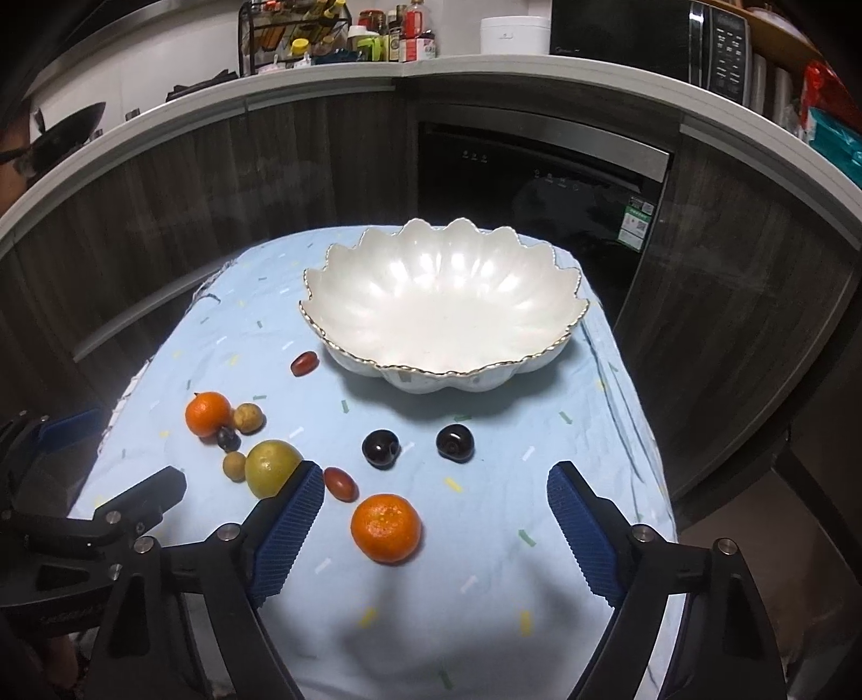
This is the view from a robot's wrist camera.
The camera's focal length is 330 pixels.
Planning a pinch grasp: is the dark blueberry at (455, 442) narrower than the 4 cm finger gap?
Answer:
yes
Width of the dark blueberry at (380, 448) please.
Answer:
roughly 2.6 cm
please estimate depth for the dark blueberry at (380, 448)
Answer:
roughly 22.9 cm
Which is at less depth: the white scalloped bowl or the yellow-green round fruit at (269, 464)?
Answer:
the yellow-green round fruit
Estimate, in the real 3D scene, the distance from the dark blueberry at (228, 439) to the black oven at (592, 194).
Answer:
roughly 58.4 cm
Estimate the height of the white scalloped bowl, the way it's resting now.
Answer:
roughly 6.6 cm
